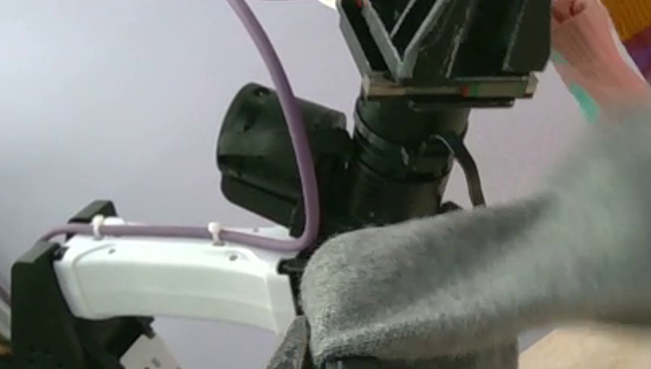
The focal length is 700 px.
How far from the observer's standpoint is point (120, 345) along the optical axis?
535 millimetres

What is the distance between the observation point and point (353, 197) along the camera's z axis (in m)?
0.383

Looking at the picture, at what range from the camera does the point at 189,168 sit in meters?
0.845

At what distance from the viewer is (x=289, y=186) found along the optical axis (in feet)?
1.285

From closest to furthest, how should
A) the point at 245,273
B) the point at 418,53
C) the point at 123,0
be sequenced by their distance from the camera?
the point at 418,53
the point at 245,273
the point at 123,0

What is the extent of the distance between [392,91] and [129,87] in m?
0.584

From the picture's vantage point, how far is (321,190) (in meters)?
0.390

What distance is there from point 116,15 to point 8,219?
11.53 inches

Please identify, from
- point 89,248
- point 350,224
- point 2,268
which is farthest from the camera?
point 2,268

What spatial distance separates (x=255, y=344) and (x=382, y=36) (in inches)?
25.42

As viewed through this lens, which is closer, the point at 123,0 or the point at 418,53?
the point at 418,53

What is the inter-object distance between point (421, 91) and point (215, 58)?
544 millimetres

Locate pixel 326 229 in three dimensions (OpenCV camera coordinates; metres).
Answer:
(0.001, 0.026, 0.399)

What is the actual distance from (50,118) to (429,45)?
671 millimetres

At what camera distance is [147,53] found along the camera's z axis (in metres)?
0.818

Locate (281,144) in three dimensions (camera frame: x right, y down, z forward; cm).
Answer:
(-2.4, -2.1, 38.3)

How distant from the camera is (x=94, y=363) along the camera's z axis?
52.8cm

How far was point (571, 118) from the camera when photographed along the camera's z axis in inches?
31.13

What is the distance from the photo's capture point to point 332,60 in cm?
80.0

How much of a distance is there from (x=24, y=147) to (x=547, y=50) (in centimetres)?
72.5

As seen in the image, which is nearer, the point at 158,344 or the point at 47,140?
the point at 158,344

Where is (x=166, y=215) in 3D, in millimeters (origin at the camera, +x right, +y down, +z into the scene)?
(-194, 39, 861)

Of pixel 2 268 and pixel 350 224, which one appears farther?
pixel 2 268
